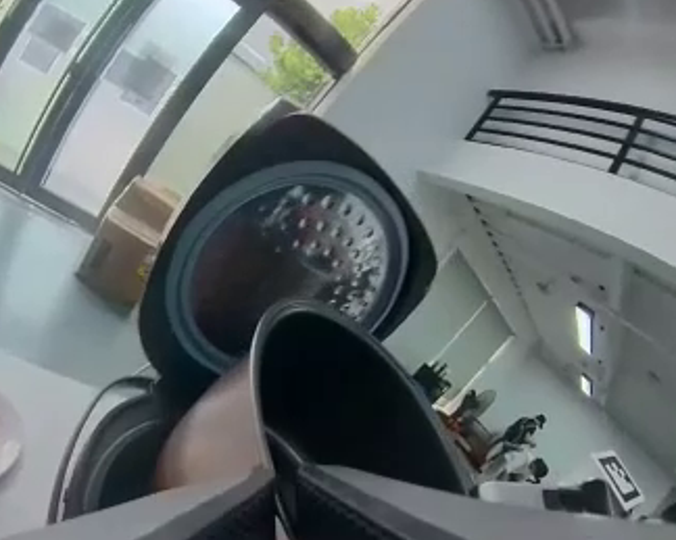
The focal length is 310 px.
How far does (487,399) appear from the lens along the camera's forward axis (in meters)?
5.209

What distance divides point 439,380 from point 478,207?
7.964ft

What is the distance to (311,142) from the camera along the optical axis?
215 millimetres

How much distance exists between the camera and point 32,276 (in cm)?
136.4

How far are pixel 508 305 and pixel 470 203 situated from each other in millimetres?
2284

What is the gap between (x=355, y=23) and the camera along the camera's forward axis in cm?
267.8

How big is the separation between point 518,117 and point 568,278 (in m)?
1.739

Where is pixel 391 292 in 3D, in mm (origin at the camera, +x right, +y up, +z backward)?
(56, -24, -334)

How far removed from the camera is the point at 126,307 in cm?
184.8

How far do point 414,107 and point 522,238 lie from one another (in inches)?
71.66

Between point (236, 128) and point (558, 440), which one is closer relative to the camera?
point (236, 128)

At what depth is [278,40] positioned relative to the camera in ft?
8.168

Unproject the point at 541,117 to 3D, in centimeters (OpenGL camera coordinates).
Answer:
(197.7, 148.1, -277.4)

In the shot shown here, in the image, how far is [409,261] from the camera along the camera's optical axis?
12.50 inches

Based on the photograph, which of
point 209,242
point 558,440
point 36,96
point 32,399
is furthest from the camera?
point 558,440

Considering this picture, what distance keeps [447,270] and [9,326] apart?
439.4 cm

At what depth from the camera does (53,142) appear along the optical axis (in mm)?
1890

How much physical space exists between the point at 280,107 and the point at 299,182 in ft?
0.180

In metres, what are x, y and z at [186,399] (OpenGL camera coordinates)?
(-0.145, -0.126, -0.267)

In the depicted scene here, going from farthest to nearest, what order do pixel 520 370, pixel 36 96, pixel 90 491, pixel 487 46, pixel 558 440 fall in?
1. pixel 520 370
2. pixel 558 440
3. pixel 487 46
4. pixel 36 96
5. pixel 90 491

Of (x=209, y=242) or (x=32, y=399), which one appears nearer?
(x=209, y=242)

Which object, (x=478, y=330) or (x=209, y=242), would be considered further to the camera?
(x=478, y=330)

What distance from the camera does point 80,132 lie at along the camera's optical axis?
199.9cm
